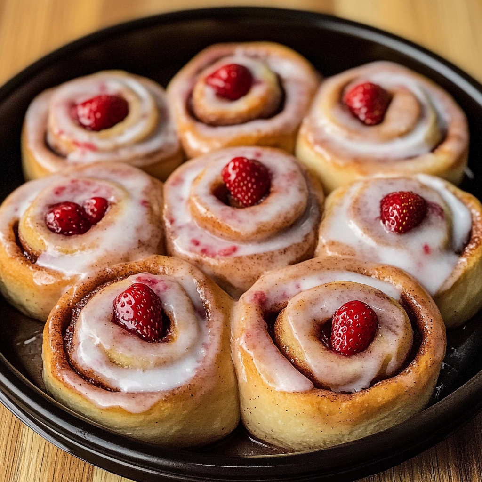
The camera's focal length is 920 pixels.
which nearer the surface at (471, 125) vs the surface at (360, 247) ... the surface at (360, 247)
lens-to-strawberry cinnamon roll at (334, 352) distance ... 36.3 cm
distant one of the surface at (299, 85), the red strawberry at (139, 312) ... the surface at (299, 85)
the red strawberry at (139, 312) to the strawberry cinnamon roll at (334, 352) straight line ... 7.9 cm
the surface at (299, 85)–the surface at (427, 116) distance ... 7.2 cm
